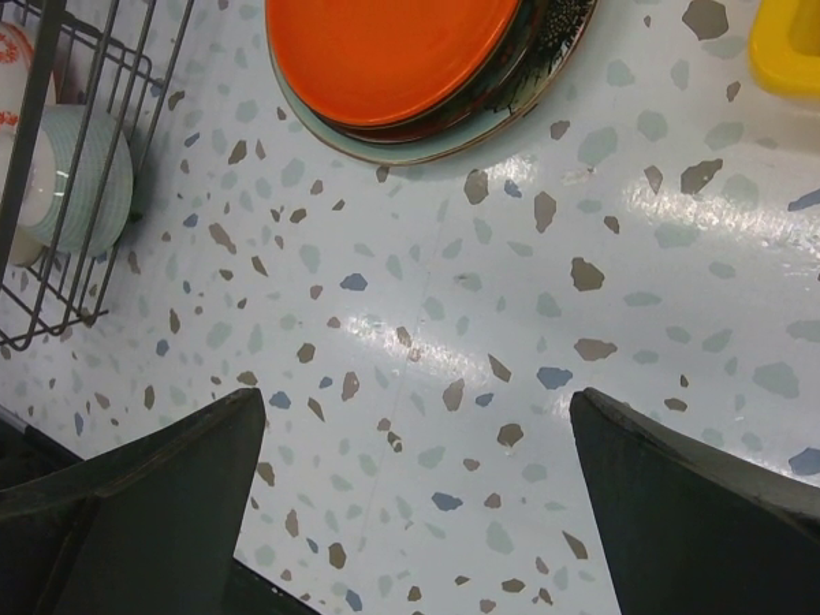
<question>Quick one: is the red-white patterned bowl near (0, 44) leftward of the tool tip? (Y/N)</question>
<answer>Y.</answer>
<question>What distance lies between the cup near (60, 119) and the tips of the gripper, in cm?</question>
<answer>It measures 35.9 cm.</answer>
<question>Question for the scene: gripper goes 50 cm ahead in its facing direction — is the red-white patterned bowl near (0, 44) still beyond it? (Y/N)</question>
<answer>N.</answer>
